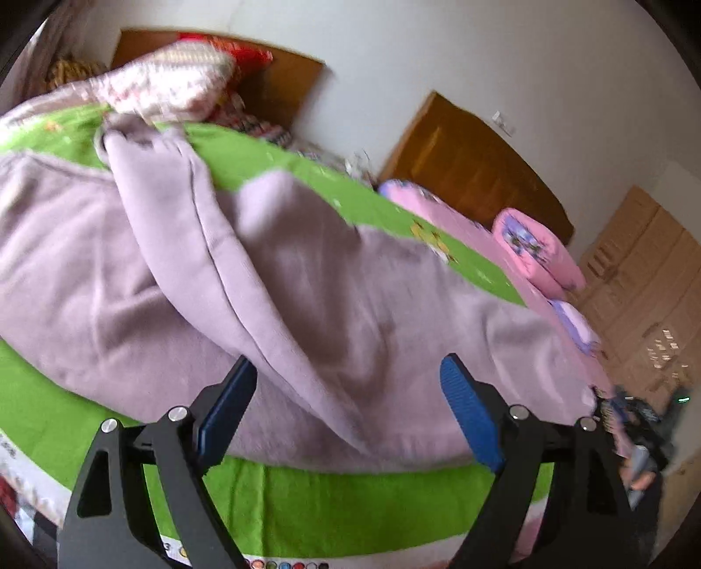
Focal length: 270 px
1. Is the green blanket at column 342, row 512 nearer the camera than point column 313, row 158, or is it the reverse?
the green blanket at column 342, row 512
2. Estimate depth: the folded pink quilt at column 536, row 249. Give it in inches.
about 47.6 in
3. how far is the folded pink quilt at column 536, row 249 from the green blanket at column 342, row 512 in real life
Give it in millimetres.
about 1542 mm
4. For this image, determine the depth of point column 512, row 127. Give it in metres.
about 1.290 m
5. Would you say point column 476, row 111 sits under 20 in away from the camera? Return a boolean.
false
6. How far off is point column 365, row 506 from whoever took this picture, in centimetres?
about 11.0 cm
